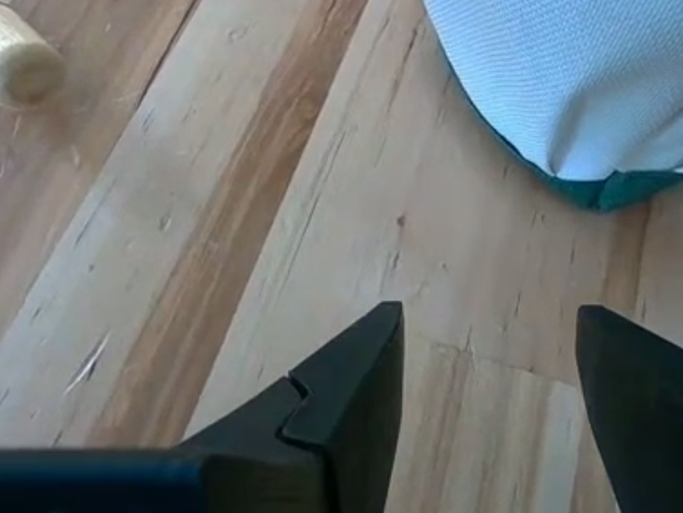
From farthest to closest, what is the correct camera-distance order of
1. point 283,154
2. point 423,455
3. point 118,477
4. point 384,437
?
1. point 283,154
2. point 423,455
3. point 384,437
4. point 118,477

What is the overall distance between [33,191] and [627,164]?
148 mm

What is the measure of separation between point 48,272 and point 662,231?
6.36 inches

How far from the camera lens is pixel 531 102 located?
0.426 feet

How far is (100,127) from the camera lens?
163 mm

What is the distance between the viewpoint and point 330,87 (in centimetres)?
17.1

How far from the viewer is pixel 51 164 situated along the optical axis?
159 mm

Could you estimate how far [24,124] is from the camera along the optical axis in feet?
0.53

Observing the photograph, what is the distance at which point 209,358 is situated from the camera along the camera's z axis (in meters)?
0.14

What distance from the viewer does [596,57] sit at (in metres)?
0.11

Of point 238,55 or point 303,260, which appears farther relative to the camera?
point 238,55

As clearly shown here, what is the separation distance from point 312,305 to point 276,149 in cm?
4.5

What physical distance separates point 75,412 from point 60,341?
1.6 centimetres

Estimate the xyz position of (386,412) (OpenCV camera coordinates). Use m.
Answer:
(0.007, 0.023, 0.087)

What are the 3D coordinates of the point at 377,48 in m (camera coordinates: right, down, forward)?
(0.011, -0.063, 0.177)

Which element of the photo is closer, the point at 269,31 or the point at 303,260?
the point at 303,260

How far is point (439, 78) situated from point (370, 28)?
2.7 centimetres

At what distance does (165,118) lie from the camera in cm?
16.5

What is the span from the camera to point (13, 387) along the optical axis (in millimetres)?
140

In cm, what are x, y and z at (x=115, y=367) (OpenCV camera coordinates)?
(-5.0, 2.5, 14.2)

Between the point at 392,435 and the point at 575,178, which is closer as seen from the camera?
the point at 392,435

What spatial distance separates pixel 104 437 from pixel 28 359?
0.03m

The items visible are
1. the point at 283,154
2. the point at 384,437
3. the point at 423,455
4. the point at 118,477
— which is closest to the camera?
the point at 118,477
